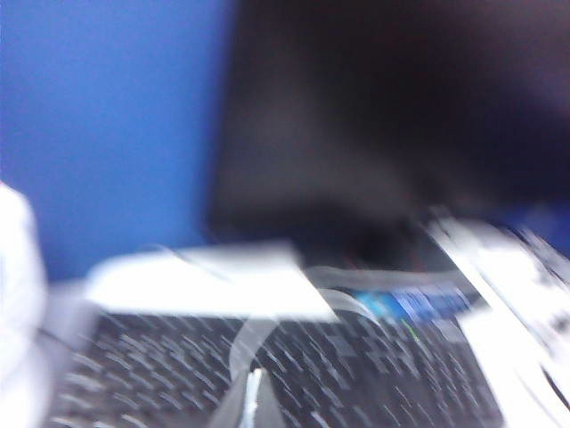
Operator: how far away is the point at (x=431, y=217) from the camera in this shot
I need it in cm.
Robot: That's 53.2 centimetres.
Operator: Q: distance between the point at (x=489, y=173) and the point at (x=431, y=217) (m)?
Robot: They're about 0.089 metres apart.
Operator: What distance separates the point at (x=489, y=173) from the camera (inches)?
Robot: The point at (x=489, y=173) sits about 20.3 inches away.
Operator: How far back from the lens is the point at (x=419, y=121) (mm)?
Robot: Approximately 414 millimetres.
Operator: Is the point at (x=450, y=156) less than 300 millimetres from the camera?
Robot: No.
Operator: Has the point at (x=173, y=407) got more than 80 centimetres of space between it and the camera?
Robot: No.
